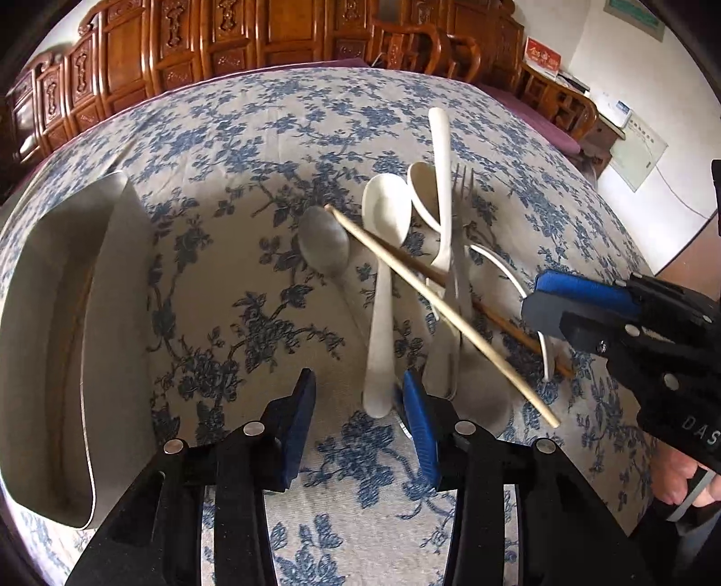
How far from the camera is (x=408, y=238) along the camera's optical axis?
18.2cm

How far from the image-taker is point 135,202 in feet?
0.416

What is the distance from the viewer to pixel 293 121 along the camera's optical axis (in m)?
0.254

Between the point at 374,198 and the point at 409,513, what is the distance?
0.190 meters

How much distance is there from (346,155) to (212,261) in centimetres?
15.1

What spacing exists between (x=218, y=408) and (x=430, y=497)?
11.2 centimetres

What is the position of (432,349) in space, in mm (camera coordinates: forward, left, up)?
(139, -38, -22)

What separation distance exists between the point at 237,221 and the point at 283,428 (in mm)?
149

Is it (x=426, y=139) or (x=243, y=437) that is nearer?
(x=243, y=437)

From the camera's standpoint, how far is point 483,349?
133 millimetres

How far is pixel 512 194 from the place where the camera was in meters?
0.234

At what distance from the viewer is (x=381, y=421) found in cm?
12.5

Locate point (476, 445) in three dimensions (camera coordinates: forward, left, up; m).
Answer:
(0.069, -0.034, -0.040)

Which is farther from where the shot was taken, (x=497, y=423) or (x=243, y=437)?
(x=497, y=423)

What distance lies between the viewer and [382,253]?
15.4cm

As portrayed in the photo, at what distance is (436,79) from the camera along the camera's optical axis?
0.444m

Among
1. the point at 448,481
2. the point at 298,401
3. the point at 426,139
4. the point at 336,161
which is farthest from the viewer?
the point at 426,139

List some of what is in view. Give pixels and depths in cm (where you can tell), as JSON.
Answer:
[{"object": "pale chopstick", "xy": [442, 311], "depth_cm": 14.2}, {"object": "darker chopstick", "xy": [505, 322], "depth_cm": 15.3}, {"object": "grey tray", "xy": [113, 289]}, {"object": "table", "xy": [271, 149], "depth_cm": 22.1}, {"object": "metal spoon", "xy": [325, 248], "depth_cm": 16.4}, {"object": "fork", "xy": [457, 235], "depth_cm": 16.7}]
